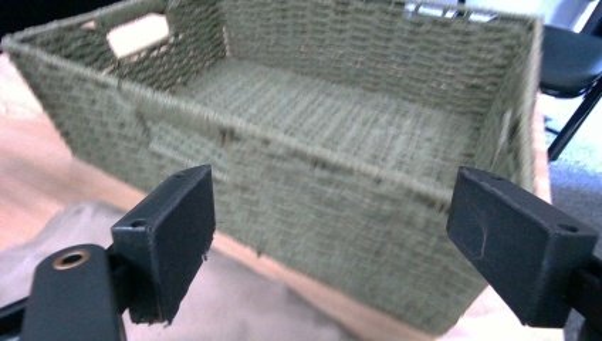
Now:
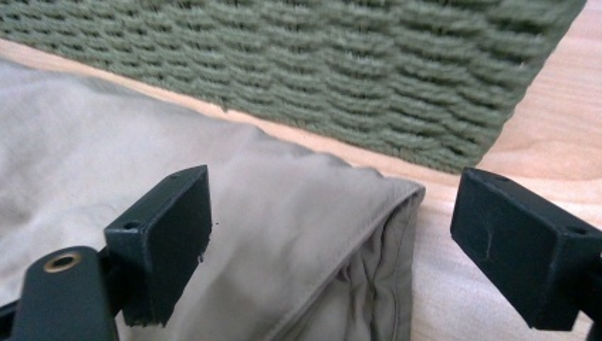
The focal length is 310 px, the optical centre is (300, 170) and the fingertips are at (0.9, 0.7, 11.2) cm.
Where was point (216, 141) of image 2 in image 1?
[255, 295]
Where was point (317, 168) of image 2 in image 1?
[331, 339]
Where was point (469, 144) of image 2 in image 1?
[440, 318]
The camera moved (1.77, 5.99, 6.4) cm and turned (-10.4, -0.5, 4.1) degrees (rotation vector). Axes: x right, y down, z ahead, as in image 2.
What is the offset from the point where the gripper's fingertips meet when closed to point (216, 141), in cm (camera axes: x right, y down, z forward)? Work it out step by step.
Same point in image 1: (255, 295)
Lens distortion: small
Without the rotation = (255, 295) rotated by (10.4, 0.5, -4.1) degrees = (267, 236)
Disparity in y = 236 − 141 = 95 px
Pixels from centre = 236 − 170 = 66 px
Depth = (focal length × move down − pixels from centre × move ahead) / disparity = (310 × 5.99 − 66 × 6.4) / 95 = (1856.9 − 422.4) / 95 = 1434.5 / 95 = 15.1 cm
Right of the camera = (x − centre x) × depth / focal length = (216 − 300) × 15.1 / 310 = -4.1 cm
Down from the camera = (y − centre y) × depth / focal length = (141 − 170) × 15.1 / 310 = -1.4 cm
From the fingertips = (right, down, depth) − fingertips = (-4.1, -1.4, 15.1) − (0.9, 0.7, 11.2) = (-5.0, -2.1, 3.9) cm
Between the fingers? no
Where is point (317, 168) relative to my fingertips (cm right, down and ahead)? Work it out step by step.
Same point in image 1: (331, 339)
Lens distortion: small
Without the rotation = (331, 339) rotated by (10.4, 0.5, -4.1) degrees = (341, 270)
Disparity in y = 270 − 168 = 102 px
Pixels from centre = 270 − 170 = 100 px
Depth = (focal length × move down − pixels from centre × move ahead) / disparity = (310 × 5.99 − 100 × 6.4) / 102 = (1856.9 − 640) / 102 = 1216.9 / 102 = 11.9 cm
Right of the camera = (x − centre x) × depth / focal length = (317 − 300) × 11.9 / 310 = 0.7 cm
Down from the camera = (y − centre y) × depth / focal length = (168 − 170) × 11.9 / 310 = -0.1 cm
From the fingertips = (right, down, depth) − fingertips = (0.7, -0.1, 11.9) − (0.9, 0.7, 11.2) = (-0.2, -0.8, 0.7) cm
Between the fingers? maybe
